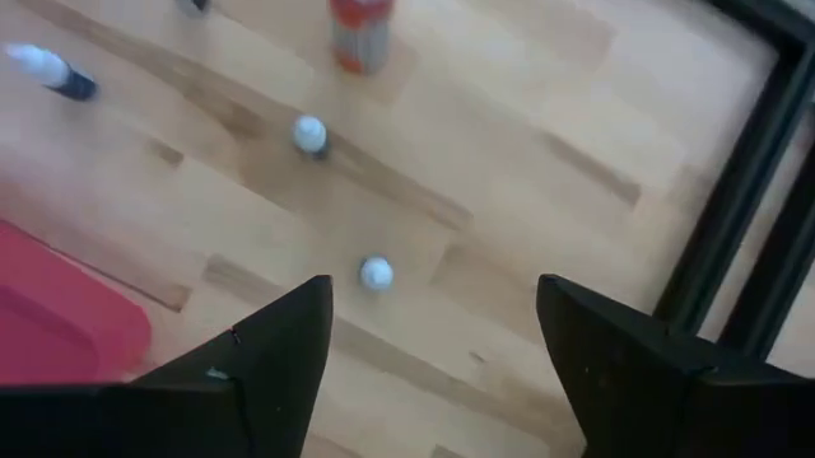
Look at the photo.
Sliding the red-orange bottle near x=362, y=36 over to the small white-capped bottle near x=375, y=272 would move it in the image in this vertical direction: down.
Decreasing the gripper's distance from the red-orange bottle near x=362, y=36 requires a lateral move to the left.
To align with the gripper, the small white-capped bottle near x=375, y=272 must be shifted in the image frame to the right.
